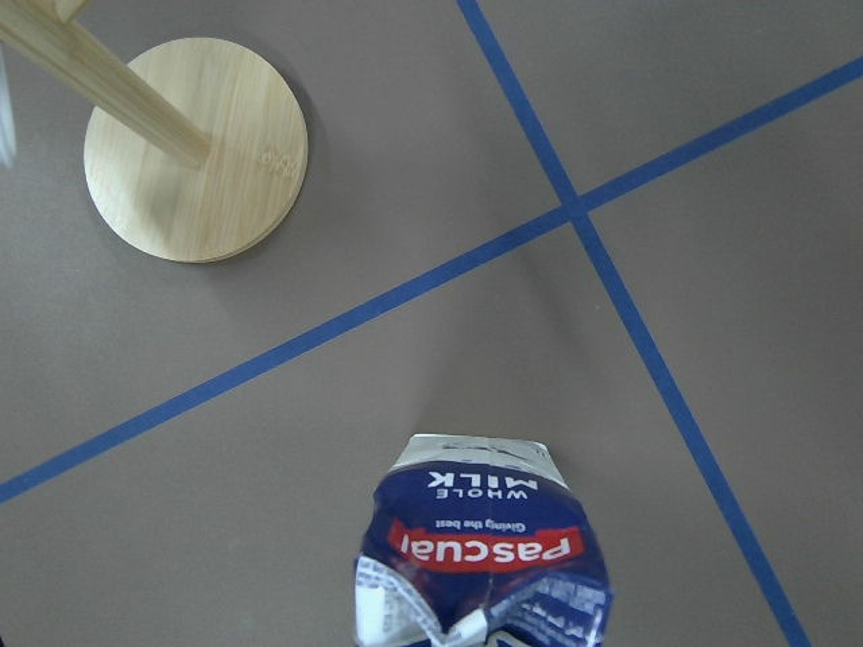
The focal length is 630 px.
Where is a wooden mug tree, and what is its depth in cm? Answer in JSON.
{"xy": [196, 142], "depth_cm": 34.0}
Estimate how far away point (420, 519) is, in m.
0.197
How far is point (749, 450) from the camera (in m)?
0.337
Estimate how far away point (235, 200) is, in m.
0.355
